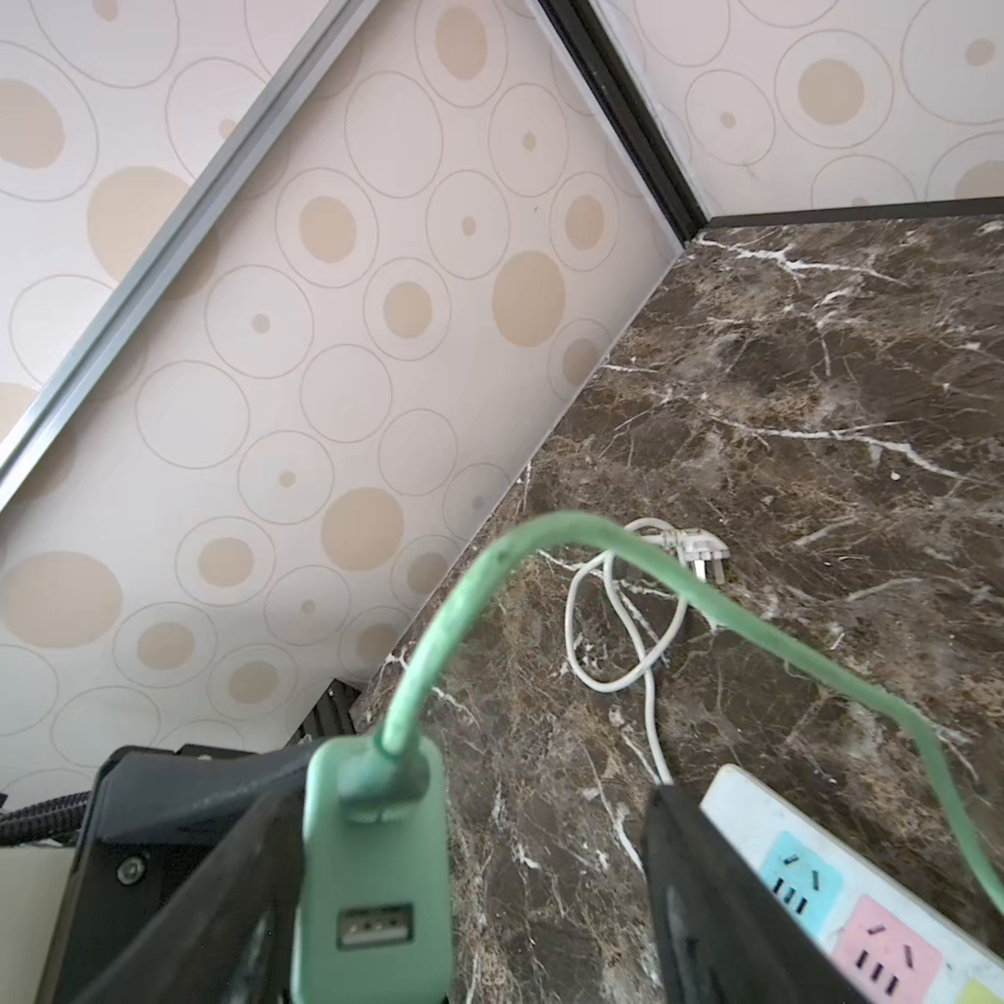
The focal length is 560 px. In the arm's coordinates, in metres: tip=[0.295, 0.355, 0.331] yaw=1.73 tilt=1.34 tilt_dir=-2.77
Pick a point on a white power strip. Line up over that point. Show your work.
White power strip: at (897, 950)
Where the gripper would land: (477, 819)
Gap right in the picture ~ 0.003 m
Gap up in the picture ~ 0.020 m (as if seen from straight overhead; perspective puts the point's pixel below the landing spot)
Picture right, in the arm's axes = (cos(yaw), sin(yaw)) = (cos(1.73), sin(1.73)) = (-0.159, 0.987)
Picture up, in the arm's axes = (-sin(yaw), cos(yaw)) = (-0.987, -0.159)
Move = gap right * picture right + gap up * picture up = 0.003 * (-0.159, 0.987) + 0.020 * (-0.987, -0.159) = (-0.020, 0.000) m
Target = tip + move = (0.295, 0.355) + (-0.020, 0.000) = (0.275, 0.355) m
Length of the move = sqrt((-0.020)**2 + 0.000**2) = 0.02000 m
Lined up before the move (within 0.02 m)? 0.02000 >= 0.02, so no
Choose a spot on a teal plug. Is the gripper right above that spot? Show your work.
Teal plug: at (372, 950)
Where the gripper would land: (477, 819)
Gap right in the picture ~ -0.015 m
Gap up in the picture ~ -0.016 m
Picture right, in the arm's axes = (cos(yaw), sin(yaw)) = (cos(1.73), sin(1.73)) = (-0.159, 0.987)
Picture up, in the arm's axes = (-sin(yaw), cos(yaw)) = (-0.987, -0.159)
Move = gap right * picture right + gap up * picture up = -0.015 * (-0.159, 0.987) + (-0.016) * (-0.987, -0.159) = (0.018, -0.012) m
Target = tip + move = (0.295, 0.355) + (0.018, -0.012) = (0.313, 0.343) m
Length of the move = sqrt(0.018**2 + (-0.012)**2) = 0.022 m
Lined up (within 0.02 m)? 0.022 >= 0.02, so no
